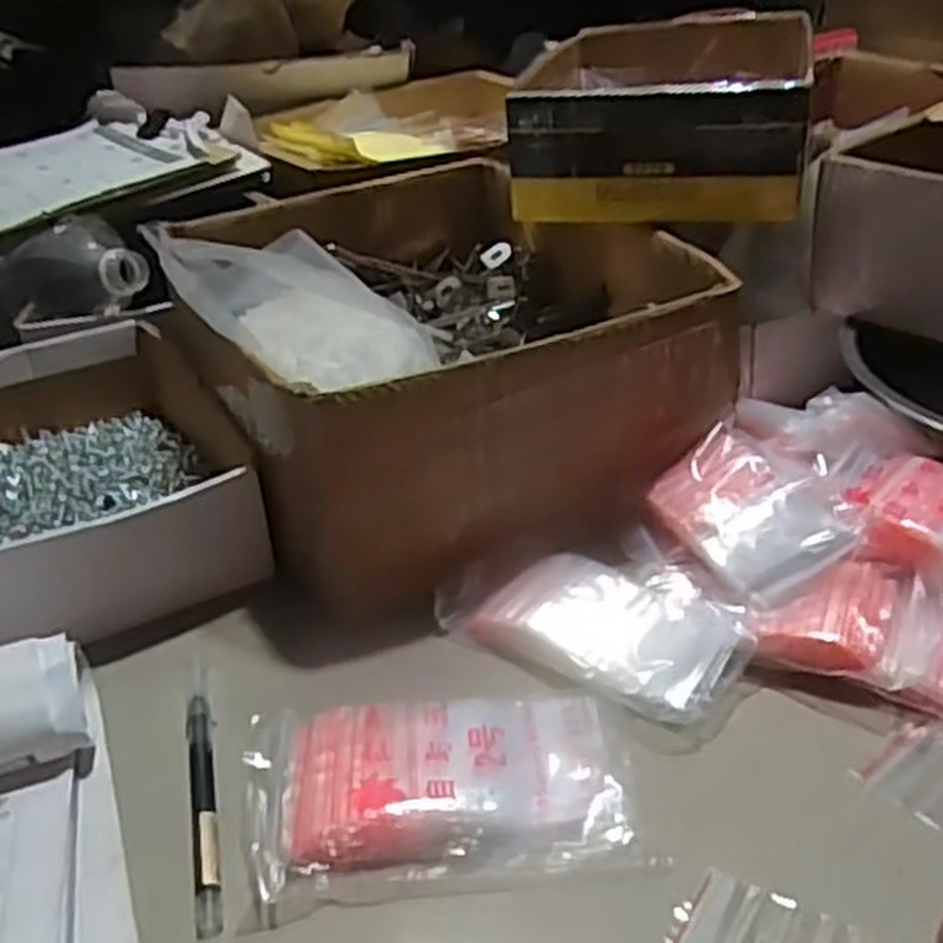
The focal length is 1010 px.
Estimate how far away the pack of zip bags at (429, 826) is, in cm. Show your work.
Opposite edges: (242, 826), (627, 766)
Real size ~ 15.1 cm
Size in the image = sqrt((627 - 242)**2 + (826 - 766)**2) = 390 px
Depth = focal length * real size / size in the image = 1010 * 15.1 / 390 = 39.1 cm
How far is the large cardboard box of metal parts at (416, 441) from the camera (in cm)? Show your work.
Opposite edges: (162, 321), (738, 321)
Real size ~ 35.4 cm
Size in the image = 738 - 162 = 576 px
Depth = focal length * real size / size in the image = 1010 * 35.4 / 576 = 62.1 cm
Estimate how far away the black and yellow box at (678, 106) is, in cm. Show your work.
Opposite edges: (506, 118), (810, 118)
Real size ~ 21.2 cm
Size in the image = 810 - 506 = 304 px
Depth = focal length * real size / size in the image = 1010 * 21.2 / 304 = 70.4 cm
